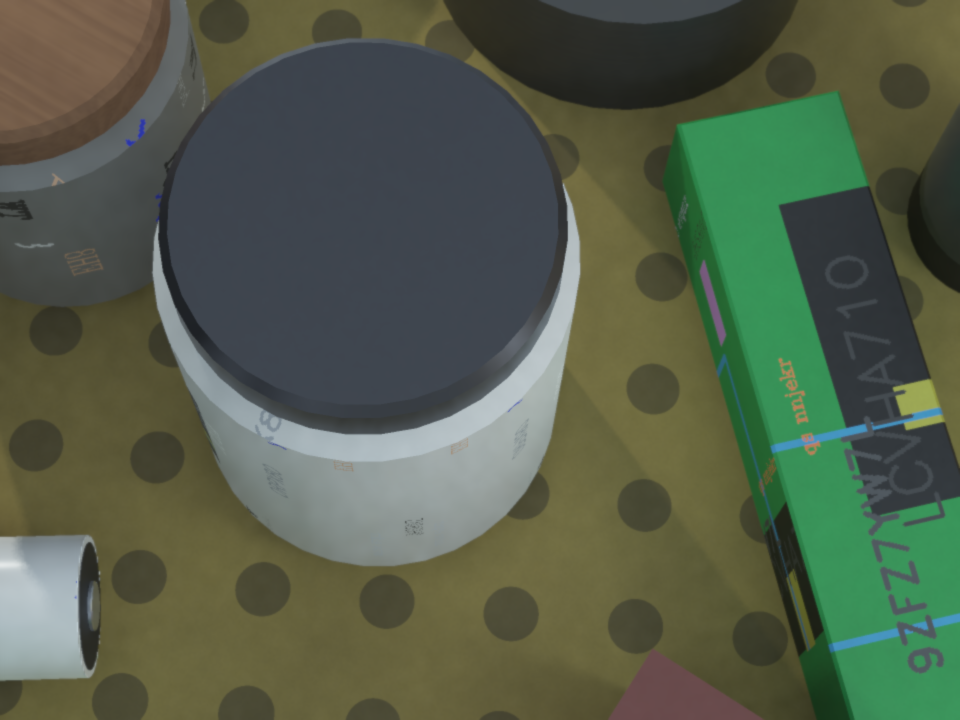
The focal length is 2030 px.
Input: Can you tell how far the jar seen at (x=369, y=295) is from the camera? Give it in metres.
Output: Roughly 0.387 m.
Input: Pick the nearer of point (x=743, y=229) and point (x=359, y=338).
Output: Point (x=359, y=338).
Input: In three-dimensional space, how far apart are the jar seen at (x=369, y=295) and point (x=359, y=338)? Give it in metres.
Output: Roughly 0.009 m.
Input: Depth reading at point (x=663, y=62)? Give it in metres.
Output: Roughly 0.508 m.
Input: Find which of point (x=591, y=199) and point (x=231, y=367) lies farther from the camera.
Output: Point (x=591, y=199).
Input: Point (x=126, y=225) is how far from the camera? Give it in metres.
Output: Roughly 0.472 m.
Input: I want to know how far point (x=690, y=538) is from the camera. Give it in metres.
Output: Roughly 0.497 m.
